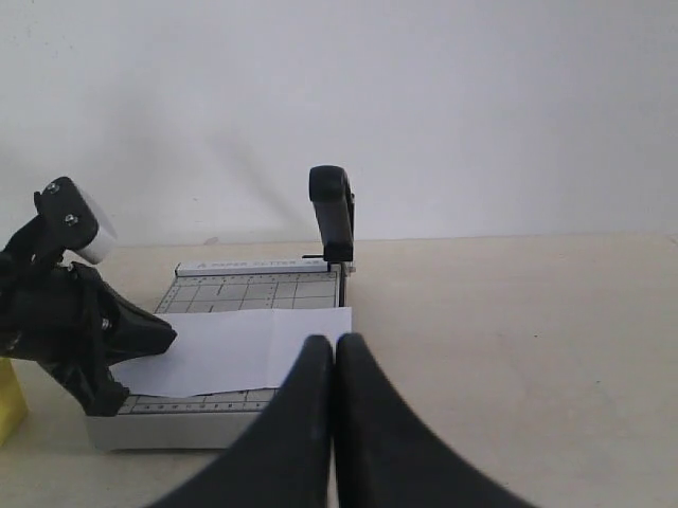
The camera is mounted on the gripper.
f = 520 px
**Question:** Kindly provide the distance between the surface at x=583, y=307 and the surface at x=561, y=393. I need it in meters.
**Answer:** 0.137

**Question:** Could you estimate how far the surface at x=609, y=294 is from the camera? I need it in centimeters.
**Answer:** 54.8

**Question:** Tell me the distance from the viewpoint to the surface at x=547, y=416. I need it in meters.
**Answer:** 0.401

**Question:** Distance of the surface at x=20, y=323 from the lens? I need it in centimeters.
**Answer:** 32.3

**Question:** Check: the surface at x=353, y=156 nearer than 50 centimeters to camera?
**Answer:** no

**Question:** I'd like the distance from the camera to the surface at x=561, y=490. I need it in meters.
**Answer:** 0.344

